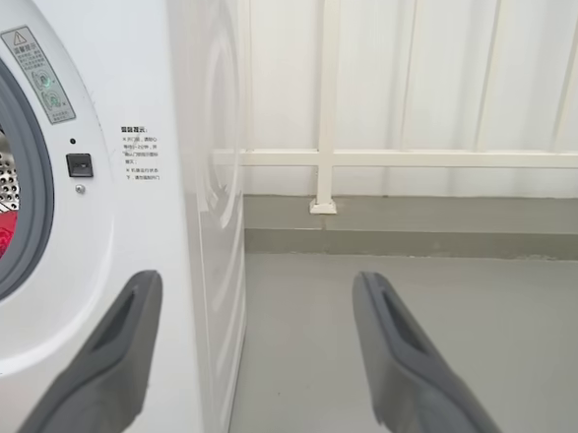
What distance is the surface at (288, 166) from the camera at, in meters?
Depth: 1.401 meters.
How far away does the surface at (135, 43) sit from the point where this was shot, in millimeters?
Its depth is about 361 millimeters.
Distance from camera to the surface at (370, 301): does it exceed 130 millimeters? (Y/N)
N
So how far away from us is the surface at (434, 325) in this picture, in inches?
The camera is 39.1 inches from the surface at (434, 325).
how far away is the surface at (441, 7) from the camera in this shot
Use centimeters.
It's about 124.5 centimeters away.
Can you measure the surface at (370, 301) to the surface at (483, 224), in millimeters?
My estimate is 1282 millimeters.
